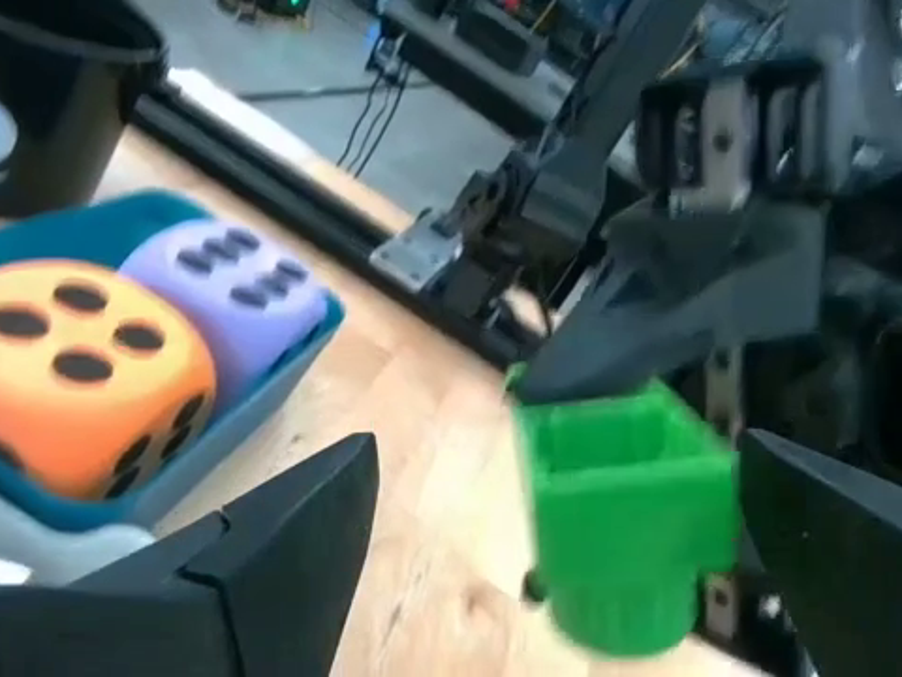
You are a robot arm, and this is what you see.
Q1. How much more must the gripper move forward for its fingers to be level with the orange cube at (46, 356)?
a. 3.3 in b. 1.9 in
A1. a. 3.3 in

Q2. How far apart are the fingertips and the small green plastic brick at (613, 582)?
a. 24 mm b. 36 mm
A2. a. 24 mm

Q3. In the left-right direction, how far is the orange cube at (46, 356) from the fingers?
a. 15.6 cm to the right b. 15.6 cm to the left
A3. b. 15.6 cm to the left

